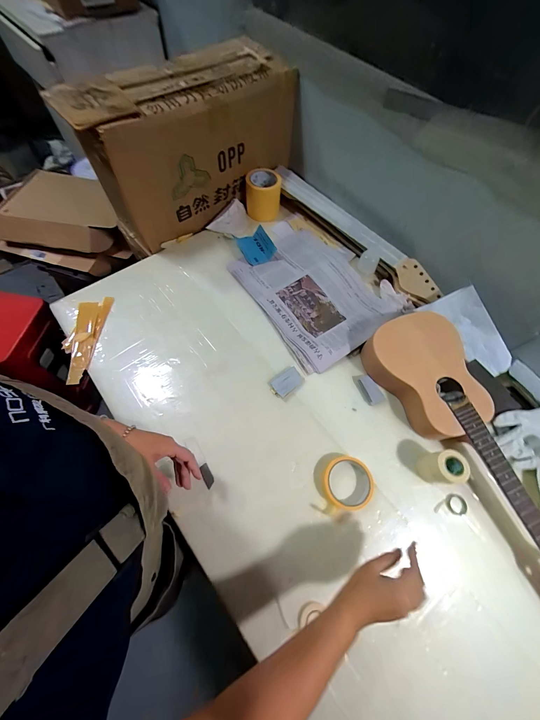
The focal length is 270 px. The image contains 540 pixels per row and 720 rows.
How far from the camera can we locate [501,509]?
0.51 meters

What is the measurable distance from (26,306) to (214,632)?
1276 millimetres

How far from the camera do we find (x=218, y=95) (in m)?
0.65

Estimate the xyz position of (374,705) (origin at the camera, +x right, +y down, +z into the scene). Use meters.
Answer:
(0.156, 0.515, 0.400)

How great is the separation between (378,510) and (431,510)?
101 millimetres

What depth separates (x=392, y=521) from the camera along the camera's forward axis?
1.651ft

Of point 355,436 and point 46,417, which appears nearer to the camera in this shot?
point 46,417

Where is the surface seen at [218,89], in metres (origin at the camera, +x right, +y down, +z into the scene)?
(-0.124, -0.649, 0.643)

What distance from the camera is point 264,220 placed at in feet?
2.89

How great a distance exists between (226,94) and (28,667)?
0.94 metres

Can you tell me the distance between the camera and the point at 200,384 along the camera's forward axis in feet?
2.00

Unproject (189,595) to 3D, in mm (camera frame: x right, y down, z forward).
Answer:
(-252, 738, 842)

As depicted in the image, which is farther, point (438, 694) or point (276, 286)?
point (276, 286)

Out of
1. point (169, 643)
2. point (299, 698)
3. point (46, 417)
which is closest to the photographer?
point (46, 417)

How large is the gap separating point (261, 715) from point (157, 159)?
90.8 cm

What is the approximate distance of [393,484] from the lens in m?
0.54

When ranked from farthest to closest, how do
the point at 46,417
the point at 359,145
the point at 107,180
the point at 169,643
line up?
1. the point at 359,145
2. the point at 169,643
3. the point at 107,180
4. the point at 46,417

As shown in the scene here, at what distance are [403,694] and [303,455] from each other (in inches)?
14.40

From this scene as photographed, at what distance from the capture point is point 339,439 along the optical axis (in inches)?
22.32

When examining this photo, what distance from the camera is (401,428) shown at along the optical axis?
58.2 cm

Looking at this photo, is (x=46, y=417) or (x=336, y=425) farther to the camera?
(x=336, y=425)

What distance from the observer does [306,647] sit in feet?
1.04

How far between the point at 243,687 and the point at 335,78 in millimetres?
1324
